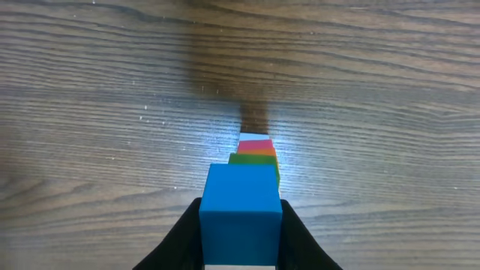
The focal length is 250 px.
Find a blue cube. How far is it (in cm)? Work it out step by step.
Position in the image: (241, 206)
Endpoints: (199, 214), (281, 214)
Span in the image = 281 - 199 = 82 px
Real span ≈ 2.6 cm
Distance from the camera = focal length × real span / span in the image = 250 × 2.6 / 82 = 7.9 cm
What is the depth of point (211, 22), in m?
0.19
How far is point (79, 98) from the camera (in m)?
0.22
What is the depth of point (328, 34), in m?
0.19
